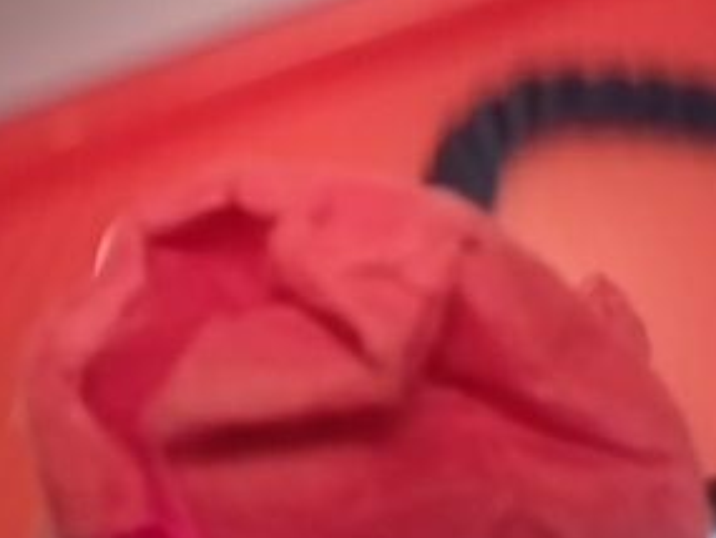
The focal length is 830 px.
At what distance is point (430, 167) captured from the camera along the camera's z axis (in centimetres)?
20.8

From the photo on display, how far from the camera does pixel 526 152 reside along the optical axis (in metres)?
0.208

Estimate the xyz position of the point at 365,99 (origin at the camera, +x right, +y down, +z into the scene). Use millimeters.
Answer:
(2, -44, 215)

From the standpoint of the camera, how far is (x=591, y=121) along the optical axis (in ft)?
0.683

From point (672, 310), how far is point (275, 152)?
10.7 cm

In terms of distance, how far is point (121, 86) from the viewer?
0.220 m

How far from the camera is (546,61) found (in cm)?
21.3

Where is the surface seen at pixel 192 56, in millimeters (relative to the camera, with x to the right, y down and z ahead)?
(-43, -55, 219)

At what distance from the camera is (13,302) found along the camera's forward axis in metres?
0.209

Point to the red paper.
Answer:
[380,458]

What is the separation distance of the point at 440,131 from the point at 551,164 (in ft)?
0.096

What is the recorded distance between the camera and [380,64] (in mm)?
216

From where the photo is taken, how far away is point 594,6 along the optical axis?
215 mm
